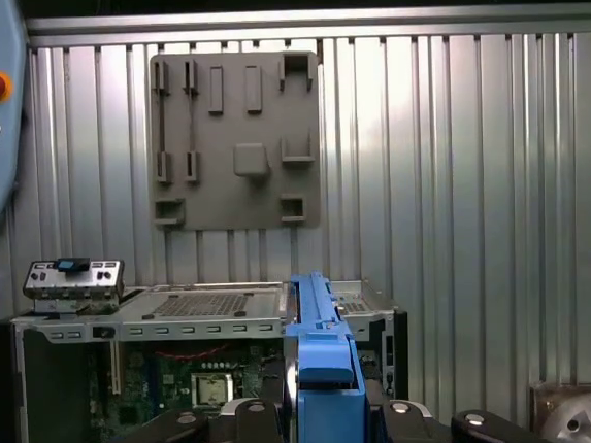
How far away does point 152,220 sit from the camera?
0.51 meters

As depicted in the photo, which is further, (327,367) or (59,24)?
(59,24)

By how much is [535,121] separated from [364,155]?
223mm

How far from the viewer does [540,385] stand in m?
0.53

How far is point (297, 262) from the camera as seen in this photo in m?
0.52

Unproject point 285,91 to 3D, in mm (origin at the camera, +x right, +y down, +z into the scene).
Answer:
(-13, -160, 501)

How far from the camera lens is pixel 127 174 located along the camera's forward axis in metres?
0.51

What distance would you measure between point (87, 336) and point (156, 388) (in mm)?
194

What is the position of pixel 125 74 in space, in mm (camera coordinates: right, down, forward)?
(-213, -184, 505)

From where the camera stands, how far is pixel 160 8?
1317 millimetres

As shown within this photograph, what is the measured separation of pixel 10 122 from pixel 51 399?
1.032 ft

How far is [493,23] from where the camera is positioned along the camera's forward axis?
0.51 meters

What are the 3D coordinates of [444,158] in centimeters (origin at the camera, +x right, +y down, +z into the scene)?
(18.7, -8.0, 51.5)

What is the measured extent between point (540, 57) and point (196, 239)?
1.622ft

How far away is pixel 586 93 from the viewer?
1.698 feet

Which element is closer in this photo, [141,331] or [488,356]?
[141,331]

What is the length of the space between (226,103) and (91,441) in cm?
45.3

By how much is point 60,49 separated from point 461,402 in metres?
0.68

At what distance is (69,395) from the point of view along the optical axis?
1.475ft

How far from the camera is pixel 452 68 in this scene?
51.2 cm

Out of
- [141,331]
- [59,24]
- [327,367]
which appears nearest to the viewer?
[327,367]

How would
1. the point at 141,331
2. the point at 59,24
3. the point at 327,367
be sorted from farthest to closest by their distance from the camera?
the point at 59,24 → the point at 141,331 → the point at 327,367
